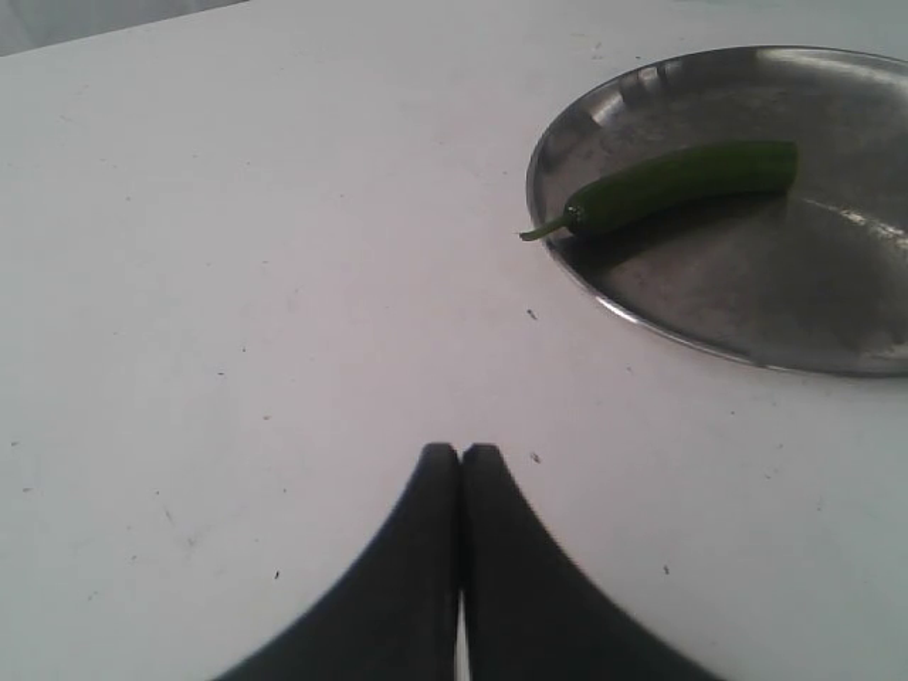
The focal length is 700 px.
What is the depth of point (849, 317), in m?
0.30
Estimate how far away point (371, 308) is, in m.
0.34
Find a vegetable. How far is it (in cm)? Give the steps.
Position in the image: (681, 176)
Opposite edges: (563, 211), (798, 155)
Apparent span = √((798 - 563)² + (211 - 155)²) = 242 px
True span ≈ 11.5 cm
Depth = focal length · true span / apparent span = 700 · 11.5 / 242 = 33.3 cm
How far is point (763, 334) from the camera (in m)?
0.30
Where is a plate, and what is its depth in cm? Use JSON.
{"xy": [795, 284], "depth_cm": 31.7}
